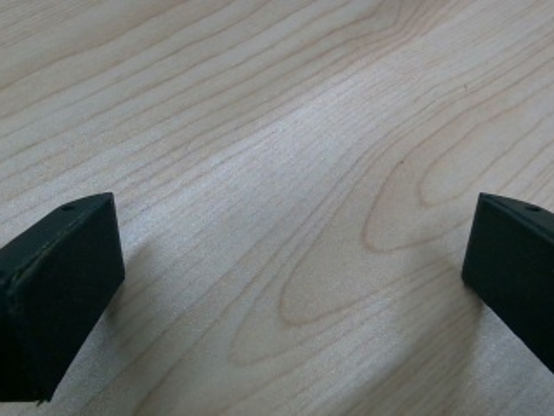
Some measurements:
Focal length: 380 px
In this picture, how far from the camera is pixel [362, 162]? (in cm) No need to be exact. around 9 centimeters
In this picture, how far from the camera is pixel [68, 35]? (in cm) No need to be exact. around 10 centimeters
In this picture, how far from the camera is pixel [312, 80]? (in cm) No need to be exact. around 10 centimeters
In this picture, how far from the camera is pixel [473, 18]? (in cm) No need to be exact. around 11 centimeters
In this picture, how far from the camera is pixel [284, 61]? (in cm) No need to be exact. around 10 centimeters
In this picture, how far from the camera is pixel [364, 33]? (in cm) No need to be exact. around 11 centimeters
